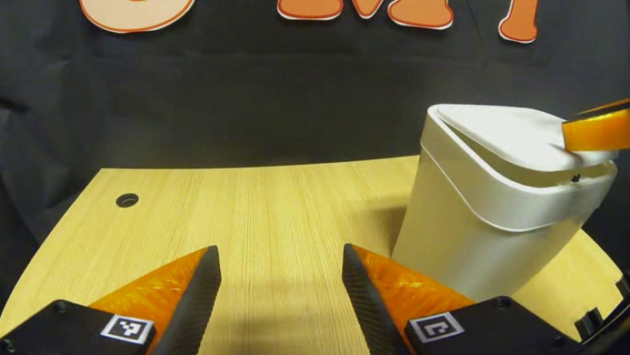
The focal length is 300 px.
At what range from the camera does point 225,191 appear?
618 millimetres

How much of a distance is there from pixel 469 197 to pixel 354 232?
313mm

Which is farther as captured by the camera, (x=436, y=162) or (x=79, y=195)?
(x=79, y=195)

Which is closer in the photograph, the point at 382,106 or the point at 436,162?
the point at 436,162

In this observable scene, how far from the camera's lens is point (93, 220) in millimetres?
476

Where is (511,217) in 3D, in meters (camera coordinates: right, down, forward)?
(0.178, 0.051, 0.217)

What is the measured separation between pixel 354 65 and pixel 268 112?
21.0cm

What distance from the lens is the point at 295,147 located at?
66.9 cm

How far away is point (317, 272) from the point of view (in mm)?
457

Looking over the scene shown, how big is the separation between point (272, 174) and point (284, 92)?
22.9 cm

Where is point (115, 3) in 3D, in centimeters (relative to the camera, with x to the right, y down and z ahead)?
(-35.4, -33.6, 32.7)

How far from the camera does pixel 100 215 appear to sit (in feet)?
1.622

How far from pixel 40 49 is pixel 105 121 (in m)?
0.248

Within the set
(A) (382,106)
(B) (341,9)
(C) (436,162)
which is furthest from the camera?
(A) (382,106)

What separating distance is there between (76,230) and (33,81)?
0.375m

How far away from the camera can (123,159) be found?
605mm

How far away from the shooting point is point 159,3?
35.5 centimetres

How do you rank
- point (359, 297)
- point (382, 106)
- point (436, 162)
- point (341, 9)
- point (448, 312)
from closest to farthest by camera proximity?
point (448, 312), point (359, 297), point (436, 162), point (341, 9), point (382, 106)

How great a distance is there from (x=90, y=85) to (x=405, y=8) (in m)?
0.675

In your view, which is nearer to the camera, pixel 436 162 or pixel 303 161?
pixel 436 162

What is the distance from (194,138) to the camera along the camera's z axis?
599 mm

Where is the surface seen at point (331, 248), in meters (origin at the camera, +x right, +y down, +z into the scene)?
(0.031, 0.145, 0.505)

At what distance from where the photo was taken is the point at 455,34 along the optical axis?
1.652ft
